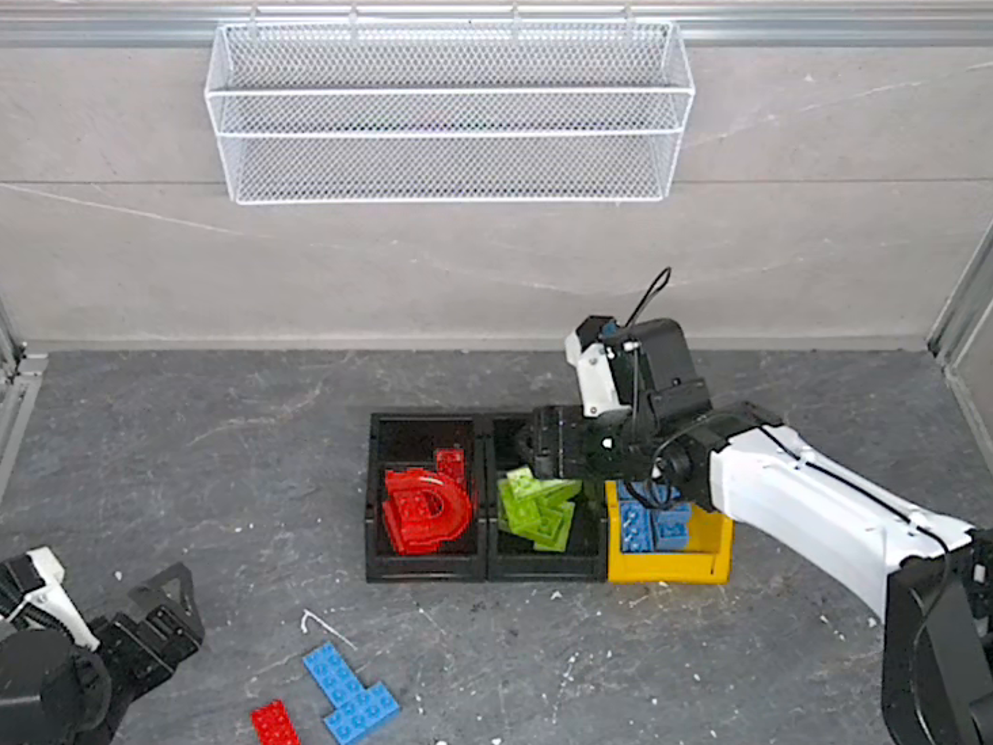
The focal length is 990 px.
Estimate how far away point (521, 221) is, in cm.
113.8
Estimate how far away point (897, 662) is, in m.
0.553
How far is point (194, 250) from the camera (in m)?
1.157
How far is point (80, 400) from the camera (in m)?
1.187
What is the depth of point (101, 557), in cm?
104.2
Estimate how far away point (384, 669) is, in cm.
96.0
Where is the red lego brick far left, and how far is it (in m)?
(281, 742), 0.894 m
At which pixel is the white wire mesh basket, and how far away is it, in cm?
(562, 121), 90.3 cm
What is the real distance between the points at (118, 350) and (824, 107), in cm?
85.7
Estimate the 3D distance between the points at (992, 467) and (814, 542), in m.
0.704
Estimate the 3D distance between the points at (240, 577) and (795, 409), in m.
0.674
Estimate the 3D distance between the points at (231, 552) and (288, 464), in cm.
12.6
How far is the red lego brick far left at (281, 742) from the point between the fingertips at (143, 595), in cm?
18.6
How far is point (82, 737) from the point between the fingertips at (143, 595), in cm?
17.9
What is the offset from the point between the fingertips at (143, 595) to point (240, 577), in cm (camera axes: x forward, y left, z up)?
17.8, -4.9, -1.1
